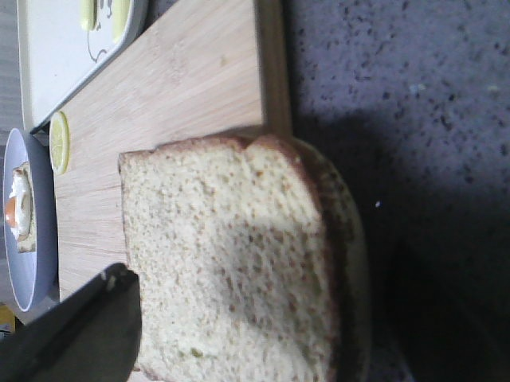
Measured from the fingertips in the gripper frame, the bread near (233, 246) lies 0.4 inches to the left, 0.0 inches up and 0.9 inches forward.
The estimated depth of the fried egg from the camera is 17.9 inches.
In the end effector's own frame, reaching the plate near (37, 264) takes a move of 9.2 inches to the left, 6.3 inches down and 10.4 inches forward.
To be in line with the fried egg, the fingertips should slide 10.8 inches to the left.
